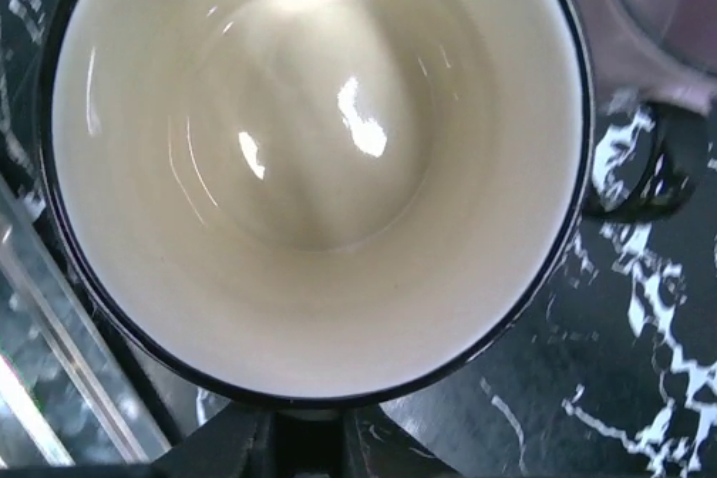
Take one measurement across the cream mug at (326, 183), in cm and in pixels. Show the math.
Actual size ≈ 9.1 cm
Edges: (46, 183), (588, 183)
Size in the image = 588 - 46 = 542 px
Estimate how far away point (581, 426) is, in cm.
23.7
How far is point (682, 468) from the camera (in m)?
0.248
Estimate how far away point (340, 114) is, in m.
0.123
